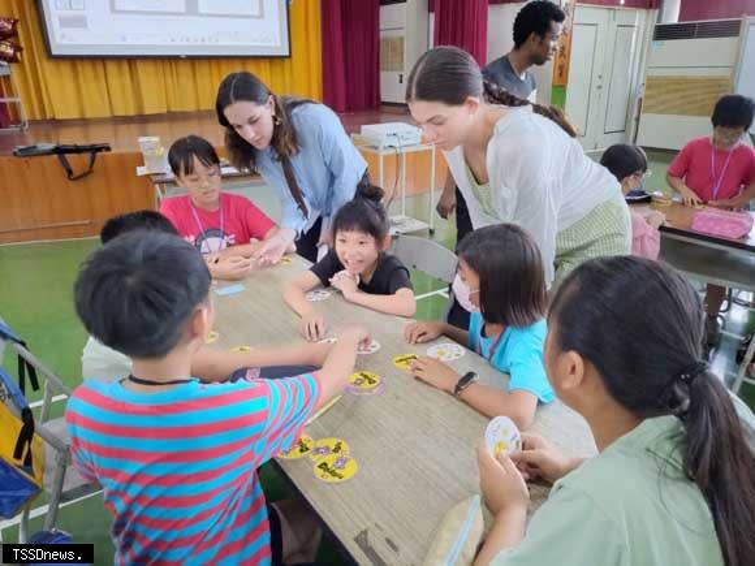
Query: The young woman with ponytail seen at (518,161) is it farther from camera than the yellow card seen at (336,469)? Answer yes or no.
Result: yes
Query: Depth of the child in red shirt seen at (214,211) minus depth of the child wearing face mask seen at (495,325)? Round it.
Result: 0.9 metres
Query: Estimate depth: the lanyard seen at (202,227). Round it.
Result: 2.8 metres
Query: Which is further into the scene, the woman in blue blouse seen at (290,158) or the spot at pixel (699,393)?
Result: the woman in blue blouse seen at (290,158)
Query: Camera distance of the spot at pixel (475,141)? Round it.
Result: 2.1 metres
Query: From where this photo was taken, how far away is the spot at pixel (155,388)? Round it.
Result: 1.5 metres
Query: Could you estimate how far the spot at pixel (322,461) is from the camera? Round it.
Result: 1.6 metres
